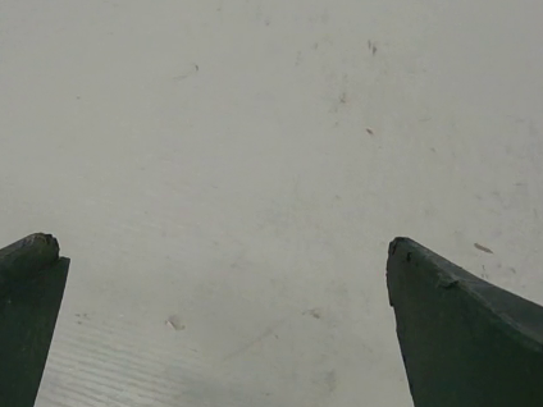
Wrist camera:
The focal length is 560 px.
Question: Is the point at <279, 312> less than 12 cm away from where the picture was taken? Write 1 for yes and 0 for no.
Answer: 0

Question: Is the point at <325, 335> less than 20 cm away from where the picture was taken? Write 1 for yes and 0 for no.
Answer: 0

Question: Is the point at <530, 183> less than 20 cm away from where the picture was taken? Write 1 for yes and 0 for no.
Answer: 0

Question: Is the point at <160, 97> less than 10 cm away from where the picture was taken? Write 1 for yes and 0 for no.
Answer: 0

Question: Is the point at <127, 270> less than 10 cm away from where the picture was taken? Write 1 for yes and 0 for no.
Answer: 0

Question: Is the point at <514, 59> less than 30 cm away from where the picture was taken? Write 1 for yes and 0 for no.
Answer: 0

